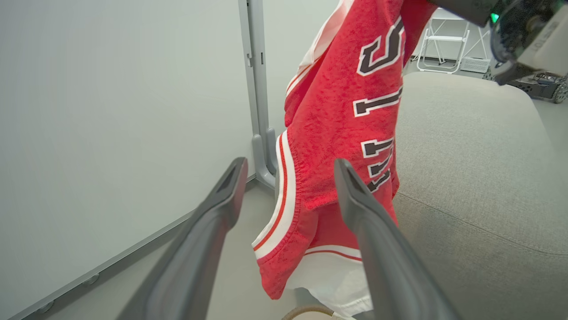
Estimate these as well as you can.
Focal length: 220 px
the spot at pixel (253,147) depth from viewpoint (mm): 751
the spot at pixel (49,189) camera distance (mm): 387
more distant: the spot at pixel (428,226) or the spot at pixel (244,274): spot at pixel (244,274)
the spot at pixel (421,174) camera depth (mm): 362
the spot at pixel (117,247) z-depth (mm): 522
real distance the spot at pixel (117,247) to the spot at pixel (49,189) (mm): 214
